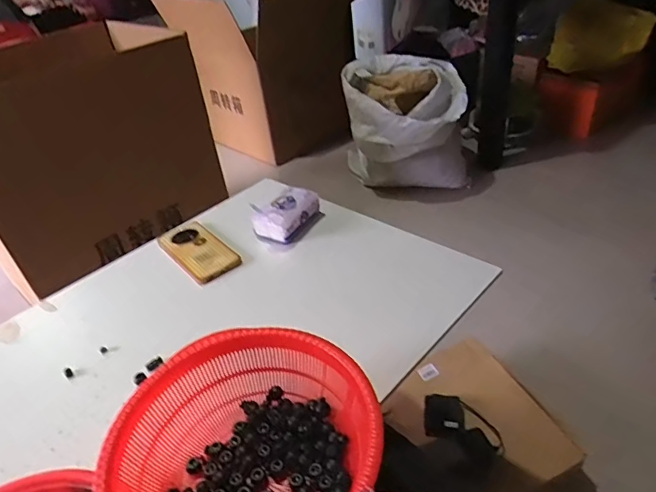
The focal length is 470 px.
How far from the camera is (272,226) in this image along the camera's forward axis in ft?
2.463

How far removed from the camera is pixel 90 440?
51.0 centimetres

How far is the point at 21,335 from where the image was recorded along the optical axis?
669mm

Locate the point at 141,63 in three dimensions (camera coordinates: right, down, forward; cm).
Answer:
(-47.7, -46.6, 121.0)

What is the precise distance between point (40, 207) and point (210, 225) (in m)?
0.589

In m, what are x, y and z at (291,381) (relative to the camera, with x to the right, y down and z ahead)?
(-0.039, 0.145, 0.506)

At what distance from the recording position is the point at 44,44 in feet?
3.779

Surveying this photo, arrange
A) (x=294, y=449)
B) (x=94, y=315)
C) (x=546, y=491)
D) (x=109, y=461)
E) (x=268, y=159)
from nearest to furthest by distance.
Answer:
(x=109, y=461)
(x=294, y=449)
(x=94, y=315)
(x=546, y=491)
(x=268, y=159)

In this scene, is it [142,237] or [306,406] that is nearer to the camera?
[306,406]

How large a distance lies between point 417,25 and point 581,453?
2227mm

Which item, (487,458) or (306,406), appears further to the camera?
(487,458)

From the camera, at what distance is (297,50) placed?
1.680 metres

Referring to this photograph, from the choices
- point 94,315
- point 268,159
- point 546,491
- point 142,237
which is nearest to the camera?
point 94,315

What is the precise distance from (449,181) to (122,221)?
1.153m

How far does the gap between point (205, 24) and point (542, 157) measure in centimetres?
143.1

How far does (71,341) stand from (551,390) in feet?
4.113

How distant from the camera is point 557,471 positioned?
34.37 inches

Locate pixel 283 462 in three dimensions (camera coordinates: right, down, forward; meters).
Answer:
(-0.043, 0.207, 0.452)

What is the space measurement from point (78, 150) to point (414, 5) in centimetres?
188.5

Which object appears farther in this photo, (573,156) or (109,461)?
(573,156)

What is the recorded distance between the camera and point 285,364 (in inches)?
19.86

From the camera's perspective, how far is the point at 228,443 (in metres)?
0.483

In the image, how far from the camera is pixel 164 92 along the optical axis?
1.258 m
